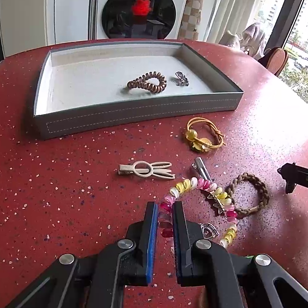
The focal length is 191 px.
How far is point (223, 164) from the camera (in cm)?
21.6
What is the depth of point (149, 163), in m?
0.197
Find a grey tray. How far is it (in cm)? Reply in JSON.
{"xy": [132, 117], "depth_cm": 22.2}
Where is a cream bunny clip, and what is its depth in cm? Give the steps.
Location: (146, 169)
Edges: (118, 168), (171, 171)
Size in pixels = sqrt((171 - 118)^2 + (171 - 168)^2) = 53 px
True size: about 5.3 cm
Depth = focal length * true size / size in pixels = 191 * 5.3 / 53 = 19.1 cm
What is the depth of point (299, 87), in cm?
364.2
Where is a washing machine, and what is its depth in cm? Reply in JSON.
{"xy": [142, 5], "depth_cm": 92.3}
